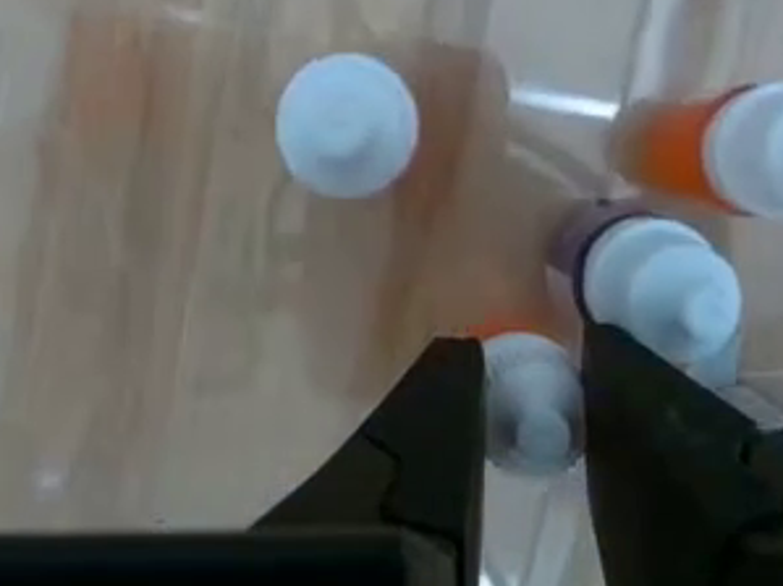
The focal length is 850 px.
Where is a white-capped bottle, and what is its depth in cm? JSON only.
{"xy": [346, 119], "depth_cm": 9.2}
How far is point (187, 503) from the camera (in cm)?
14.1
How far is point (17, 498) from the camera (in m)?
0.140
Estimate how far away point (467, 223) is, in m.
0.140
